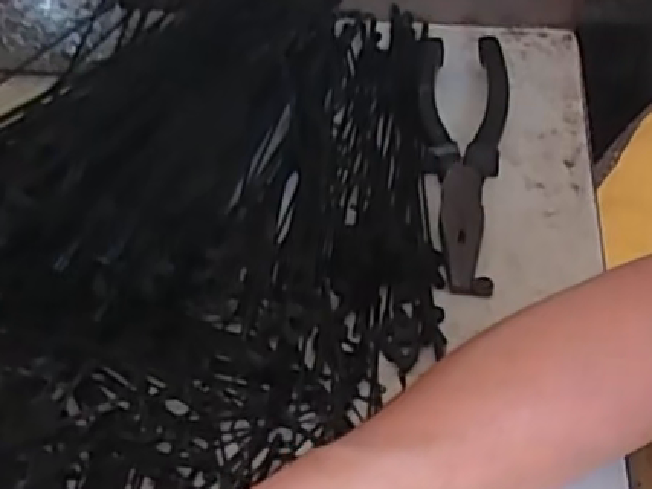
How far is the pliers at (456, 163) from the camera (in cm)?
46.6
